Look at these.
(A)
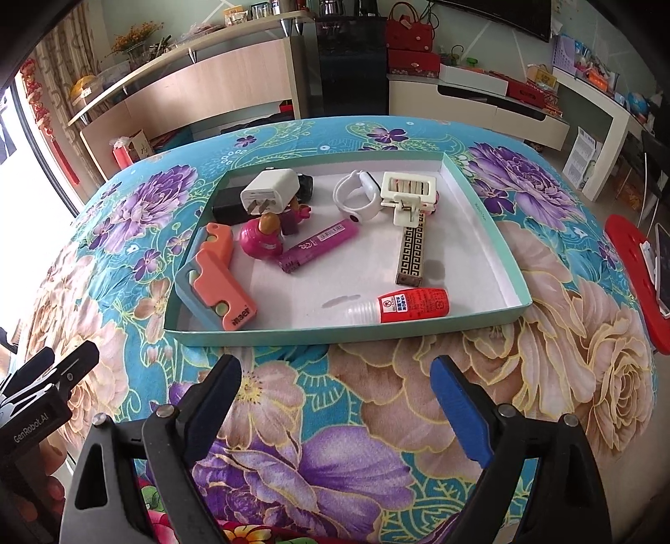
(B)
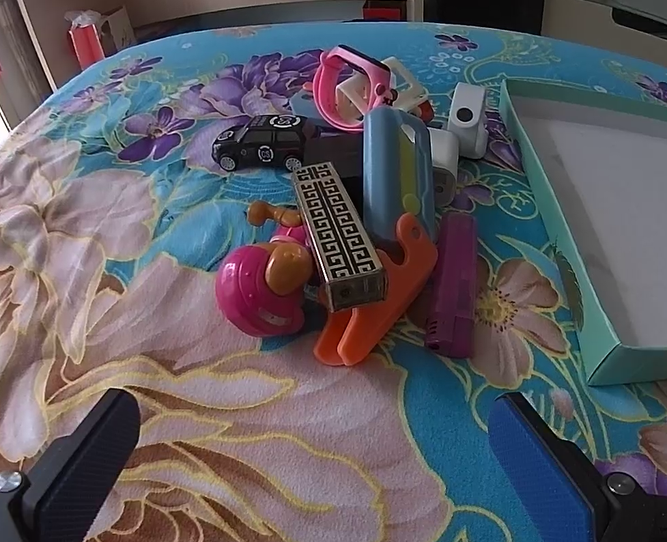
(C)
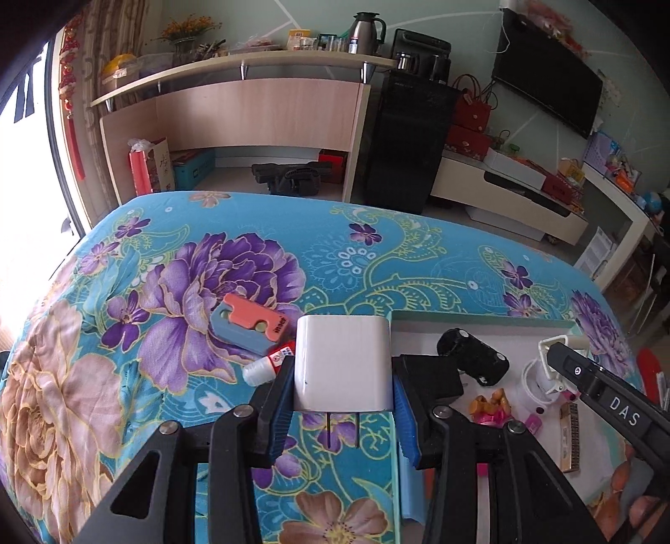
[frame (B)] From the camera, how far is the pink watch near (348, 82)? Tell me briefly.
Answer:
Close to 24.5 cm.
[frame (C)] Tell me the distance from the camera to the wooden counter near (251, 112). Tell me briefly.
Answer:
Somewhere near 105.4 cm.
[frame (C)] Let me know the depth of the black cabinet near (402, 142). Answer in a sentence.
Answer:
I'd estimate 102.3 cm.
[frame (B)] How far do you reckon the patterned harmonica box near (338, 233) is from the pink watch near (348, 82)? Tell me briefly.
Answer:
Somewhere around 13.8 cm.
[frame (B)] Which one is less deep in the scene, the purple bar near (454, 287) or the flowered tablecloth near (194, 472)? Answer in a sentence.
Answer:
It's the flowered tablecloth.
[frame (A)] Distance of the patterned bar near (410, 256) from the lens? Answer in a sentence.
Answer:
The patterned bar near (410, 256) sits about 20.5 cm away.
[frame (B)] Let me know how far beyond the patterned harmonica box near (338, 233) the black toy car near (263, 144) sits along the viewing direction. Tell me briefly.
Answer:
by 9.6 cm
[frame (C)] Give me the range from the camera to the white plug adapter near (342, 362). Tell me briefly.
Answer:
Somewhere near 10.0 cm.
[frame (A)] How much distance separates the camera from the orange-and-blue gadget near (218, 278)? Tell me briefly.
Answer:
About 18.5 cm from the camera.
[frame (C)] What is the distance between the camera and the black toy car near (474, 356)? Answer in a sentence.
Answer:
The black toy car near (474, 356) sits about 21.0 cm away.
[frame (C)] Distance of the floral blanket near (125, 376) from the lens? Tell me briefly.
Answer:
About 16.6 cm.
